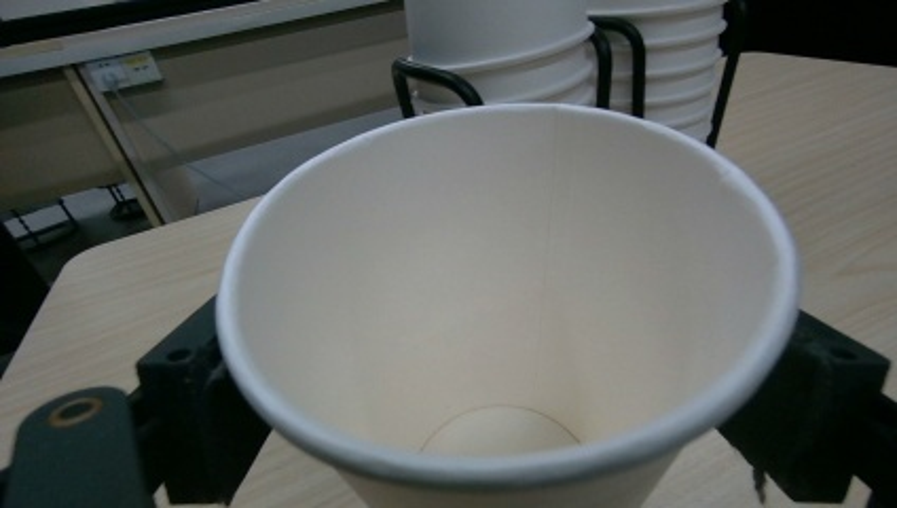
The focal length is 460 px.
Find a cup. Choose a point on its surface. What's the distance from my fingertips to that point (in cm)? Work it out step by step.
Where the fingertips would meet: pixel (487, 285), depth ≈ 11.4 cm
Cup: pixel (508, 307), depth ≈ 11.6 cm
Ahead = object depth - fingertip depth = 11.6 - 11.4 = 0.2 cm
Right of the fingertips ≈ 0.6 cm
Down from the fingertips ≈ 0.6 cm
Total distance = √(ahead² + right² + down²) = √(0.2² + 0.6² + 0.6²) = 0.9 cm
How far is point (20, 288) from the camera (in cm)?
108.0
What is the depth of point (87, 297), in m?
0.321
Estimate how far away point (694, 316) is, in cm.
7.7
